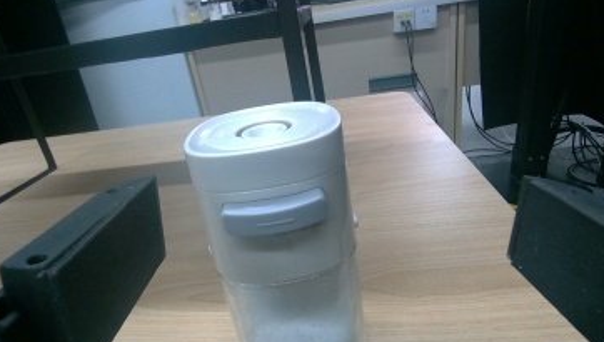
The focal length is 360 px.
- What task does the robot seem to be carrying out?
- The gripper seems to be lining up its open jaws to grasp the white-lidded container on the table.
- Next, the distance between the point at x=377, y=167 and the canister @ x=284, y=231. Tell me briefly.
- Straight-line distance, the point at x=377, y=167 to the canister @ x=284, y=231: 27.9 centimeters.
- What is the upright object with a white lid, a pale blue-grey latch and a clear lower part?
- A lidded container
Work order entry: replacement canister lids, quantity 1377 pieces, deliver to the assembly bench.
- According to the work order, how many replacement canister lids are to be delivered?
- The work order calls for 1377 pieces.
- Give me the range from the camera to the canister @ x=284, y=231. Tell me briefly.
- Measured from the camera, the canister @ x=284, y=231 is 11.7 centimeters away.
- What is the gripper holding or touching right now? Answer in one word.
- Nothing
